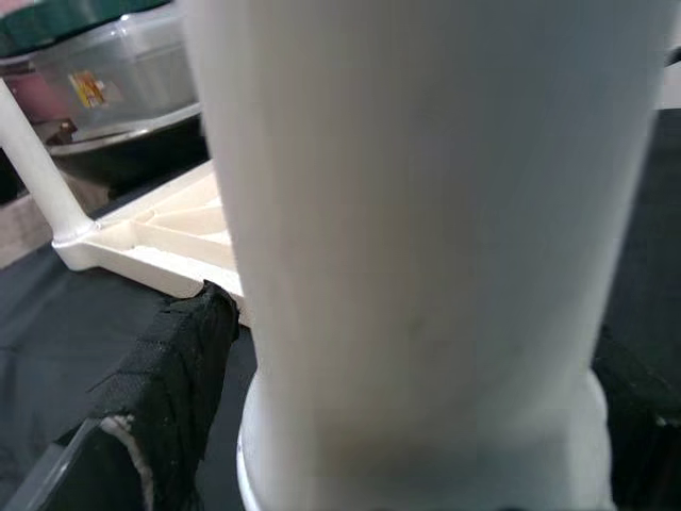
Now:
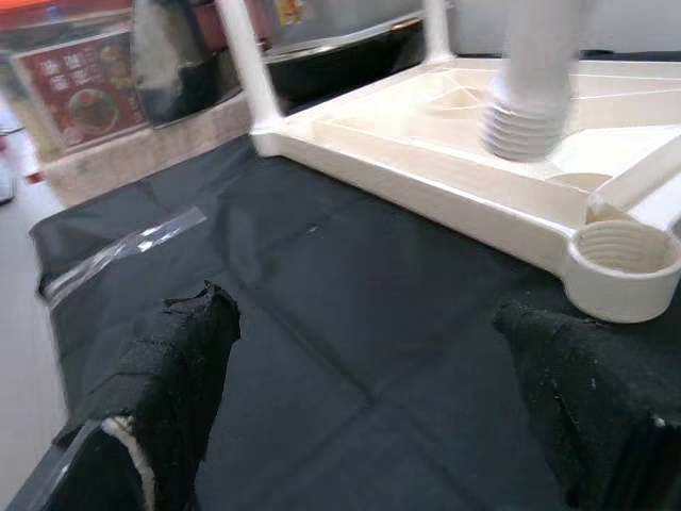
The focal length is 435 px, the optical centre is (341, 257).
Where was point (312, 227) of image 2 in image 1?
hidden
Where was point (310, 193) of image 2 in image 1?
[133, 319]
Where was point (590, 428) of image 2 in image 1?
on the gripper
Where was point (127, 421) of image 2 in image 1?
on the gripper
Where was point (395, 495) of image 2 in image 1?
out of view
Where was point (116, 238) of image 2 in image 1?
out of view
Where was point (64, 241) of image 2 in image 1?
out of view
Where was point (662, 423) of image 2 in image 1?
on the gripper
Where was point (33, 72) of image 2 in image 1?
out of view
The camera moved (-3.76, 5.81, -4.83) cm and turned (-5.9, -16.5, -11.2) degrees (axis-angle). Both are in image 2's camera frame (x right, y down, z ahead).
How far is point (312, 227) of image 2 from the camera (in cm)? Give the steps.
Same point in image 1: hidden, so can't triangulate
Depth ~ 41.7 cm
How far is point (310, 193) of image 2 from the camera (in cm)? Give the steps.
Same point in image 1: (133, 319)
Lens distortion: small
Corrected for the turn = (133, 319) rotated by (5.9, 16.5, 11.2) degrees = (269, 244)
Disparity in y = 244 - 193 = 51 px
Pixels from centre = 244 - 257 = -13 px
Depth = (focal length * move down - pixels from centre * move ahead) / disparity = (435 * 5.81 - (-13) * (-4.83)) / 51 = (2527.35 - 62.79) / 51 = 2464.56 / 51 = 48.3 cm
